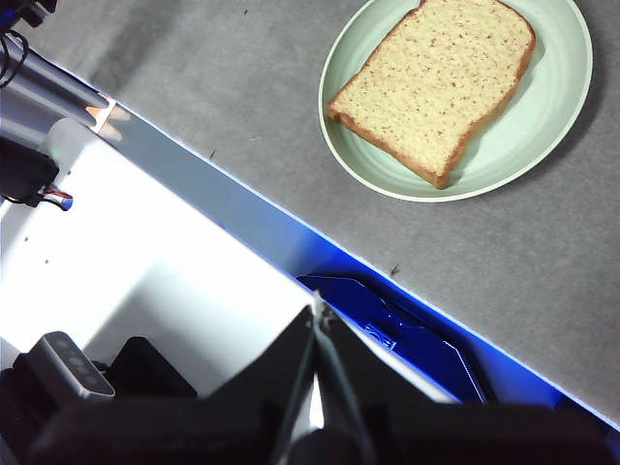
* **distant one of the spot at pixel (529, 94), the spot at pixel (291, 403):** the spot at pixel (529, 94)
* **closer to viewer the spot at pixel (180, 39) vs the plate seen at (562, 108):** the plate seen at (562, 108)
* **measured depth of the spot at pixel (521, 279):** 30.3 cm
